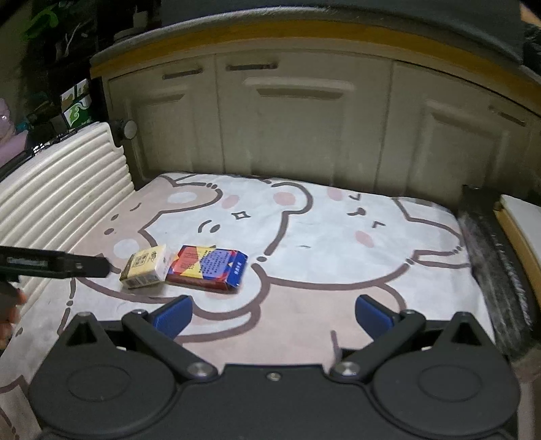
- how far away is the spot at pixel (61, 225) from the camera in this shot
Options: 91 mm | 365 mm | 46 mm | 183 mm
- 365 mm
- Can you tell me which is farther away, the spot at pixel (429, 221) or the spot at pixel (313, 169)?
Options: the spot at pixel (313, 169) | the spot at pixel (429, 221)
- the spot at pixel (313, 169)
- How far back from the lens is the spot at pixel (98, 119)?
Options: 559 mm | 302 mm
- 559 mm
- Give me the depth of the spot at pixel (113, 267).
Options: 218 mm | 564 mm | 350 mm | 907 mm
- 350 mm
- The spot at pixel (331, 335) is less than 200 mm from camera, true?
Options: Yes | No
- No
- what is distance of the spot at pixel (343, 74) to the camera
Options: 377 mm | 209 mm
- 377 mm
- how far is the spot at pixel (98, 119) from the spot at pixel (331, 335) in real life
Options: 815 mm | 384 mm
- 815 mm
